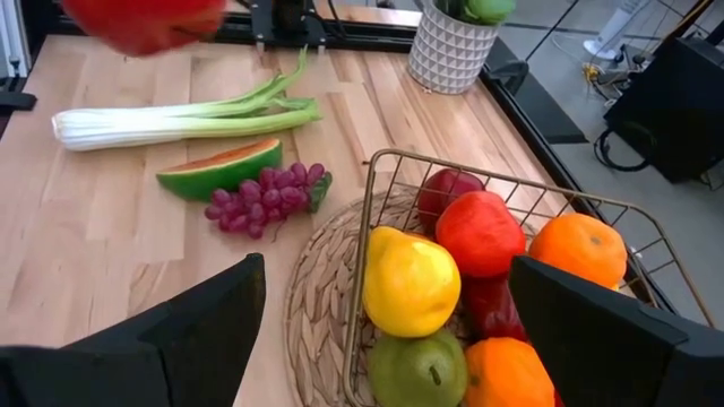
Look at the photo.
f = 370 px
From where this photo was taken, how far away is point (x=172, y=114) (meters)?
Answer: 0.44 m
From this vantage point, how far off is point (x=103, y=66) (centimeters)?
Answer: 52 cm
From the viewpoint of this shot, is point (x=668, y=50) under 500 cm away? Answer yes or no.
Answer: yes
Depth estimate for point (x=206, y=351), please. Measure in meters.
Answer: 0.07 m
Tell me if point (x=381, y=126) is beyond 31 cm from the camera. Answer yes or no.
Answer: yes
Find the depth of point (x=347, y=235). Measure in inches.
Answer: 16 in
